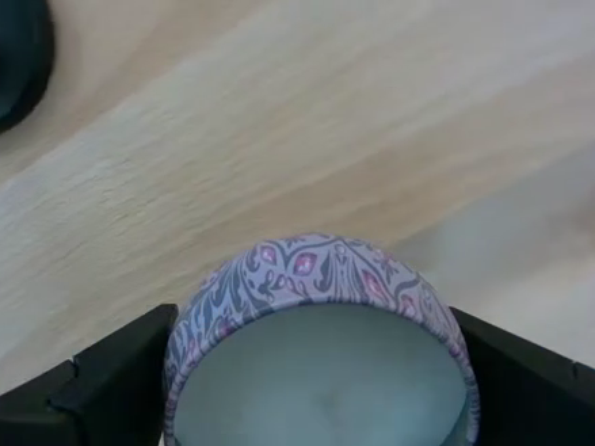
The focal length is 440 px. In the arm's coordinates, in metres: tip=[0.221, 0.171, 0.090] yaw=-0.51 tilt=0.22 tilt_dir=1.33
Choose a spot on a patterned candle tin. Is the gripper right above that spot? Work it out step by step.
Patterned candle tin: pixel (320, 365)
Spot straight below the gripper: (309, 323)
Offset right in the image ≈ 0.002 m
Offset up in the image ≈ 0.003 m
Image right, in the arm's axes = (cos(yaw), sin(yaw)) = (cos(-0.51), sin(-0.51)) = (0.873, -0.488)
Image up, in the arm's axes = (-sin(yaw), cos(yaw)) = (0.488, 0.873)
Move = offset right · image right + offset up · image up = 0.002 · (0.873, -0.488) + 0.003 · (0.488, 0.873) = (0.003, 0.002) m
Target = tip + move = (0.221, 0.171) + (0.003, 0.002) = (0.224, 0.173) m
Length of the move = √(0.003² + 0.002²) = 0.004 m
Lined up (within 0.02 m)? 0.004 < 0.02, so yes
